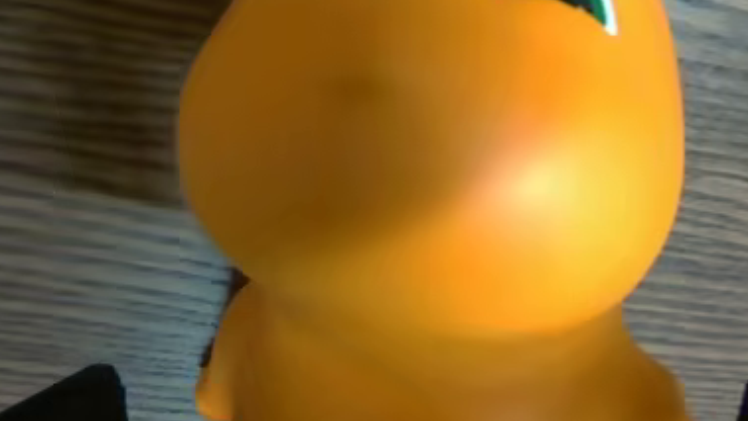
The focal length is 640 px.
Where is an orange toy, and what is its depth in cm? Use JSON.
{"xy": [429, 127], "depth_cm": 5.8}
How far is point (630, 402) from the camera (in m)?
0.087
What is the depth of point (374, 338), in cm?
6.8
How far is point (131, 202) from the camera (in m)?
0.119
